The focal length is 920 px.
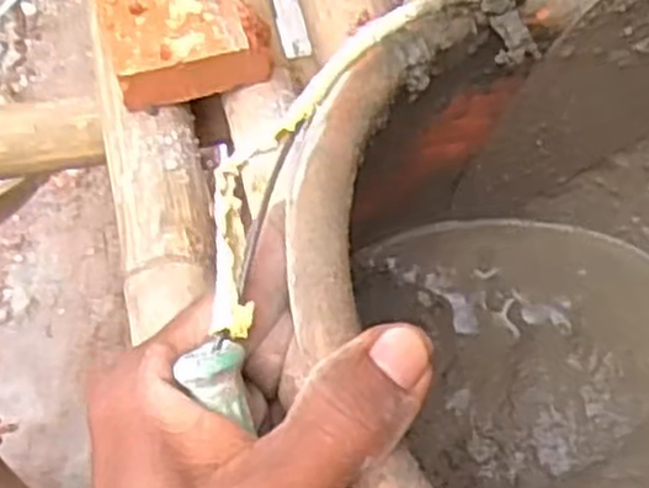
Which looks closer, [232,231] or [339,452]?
[339,452]

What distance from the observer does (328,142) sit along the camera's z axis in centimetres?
28.0

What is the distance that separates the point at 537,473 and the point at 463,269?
10.4 cm

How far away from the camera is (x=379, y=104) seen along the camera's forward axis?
11.70 inches

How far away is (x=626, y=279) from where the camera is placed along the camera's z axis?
17.55 inches

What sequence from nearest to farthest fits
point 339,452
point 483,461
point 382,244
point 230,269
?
point 339,452 → point 230,269 → point 483,461 → point 382,244

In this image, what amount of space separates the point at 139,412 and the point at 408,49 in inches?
6.10

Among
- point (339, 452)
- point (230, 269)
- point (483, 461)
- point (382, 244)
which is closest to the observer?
point (339, 452)

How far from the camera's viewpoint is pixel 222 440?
0.23m

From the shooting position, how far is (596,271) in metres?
0.45

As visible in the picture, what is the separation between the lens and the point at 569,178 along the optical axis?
1.454ft

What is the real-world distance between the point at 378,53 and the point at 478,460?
0.652ft

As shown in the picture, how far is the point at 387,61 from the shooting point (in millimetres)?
307

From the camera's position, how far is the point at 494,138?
40.9cm

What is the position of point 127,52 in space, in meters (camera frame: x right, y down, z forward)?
(-0.125, -0.121, 0.582)

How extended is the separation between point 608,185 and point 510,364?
0.324 ft

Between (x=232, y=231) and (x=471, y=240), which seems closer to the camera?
(x=232, y=231)

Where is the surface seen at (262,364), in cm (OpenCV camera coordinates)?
(-1.7, 3.3, 25.5)

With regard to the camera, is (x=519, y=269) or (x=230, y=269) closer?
(x=230, y=269)

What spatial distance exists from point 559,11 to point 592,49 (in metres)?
0.02

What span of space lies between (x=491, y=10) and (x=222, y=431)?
0.19 metres

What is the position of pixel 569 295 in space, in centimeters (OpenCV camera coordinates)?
(11.8, 2.5, 44.5)

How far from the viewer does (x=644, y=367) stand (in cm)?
42.6
